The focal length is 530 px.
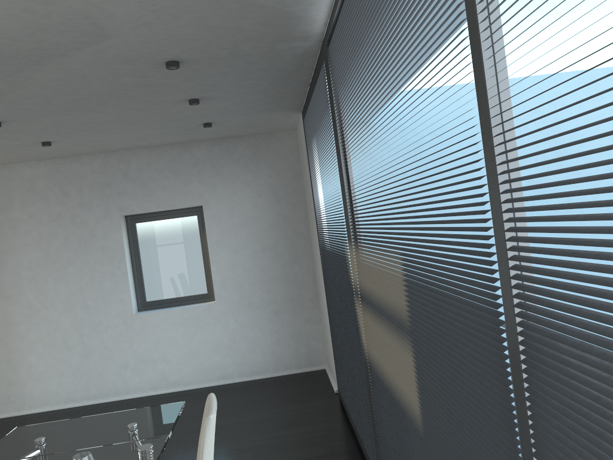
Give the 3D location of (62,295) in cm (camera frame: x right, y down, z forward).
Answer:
(-265, 71, 577)

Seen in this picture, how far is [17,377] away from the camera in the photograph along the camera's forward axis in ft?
18.8

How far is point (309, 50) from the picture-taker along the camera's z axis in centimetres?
325

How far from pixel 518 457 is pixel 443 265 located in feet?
1.83

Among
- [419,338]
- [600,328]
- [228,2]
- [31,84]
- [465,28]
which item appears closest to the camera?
[600,328]

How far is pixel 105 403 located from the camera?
5.75 metres

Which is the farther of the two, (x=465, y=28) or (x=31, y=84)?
(x=31, y=84)

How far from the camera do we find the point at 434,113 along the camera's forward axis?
1.45m

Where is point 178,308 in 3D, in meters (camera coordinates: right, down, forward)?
(-1.42, 0.87, 5.89)

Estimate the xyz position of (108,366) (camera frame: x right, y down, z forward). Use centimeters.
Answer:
(-217, 149, 581)

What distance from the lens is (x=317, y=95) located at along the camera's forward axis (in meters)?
3.65

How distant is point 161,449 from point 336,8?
2.20 metres

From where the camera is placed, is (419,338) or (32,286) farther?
(32,286)

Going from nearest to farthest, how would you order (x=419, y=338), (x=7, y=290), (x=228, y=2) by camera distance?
(x=419, y=338), (x=228, y=2), (x=7, y=290)

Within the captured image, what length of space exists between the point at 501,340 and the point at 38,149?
5.13 metres

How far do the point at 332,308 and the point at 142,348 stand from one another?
2.46 m

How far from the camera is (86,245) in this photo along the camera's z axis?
228 inches

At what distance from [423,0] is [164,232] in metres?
5.07

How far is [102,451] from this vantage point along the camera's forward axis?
2438 mm

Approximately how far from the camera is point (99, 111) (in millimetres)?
4032

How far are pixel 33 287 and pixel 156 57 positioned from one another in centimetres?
380

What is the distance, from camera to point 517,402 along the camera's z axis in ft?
3.60

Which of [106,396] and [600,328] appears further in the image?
[106,396]
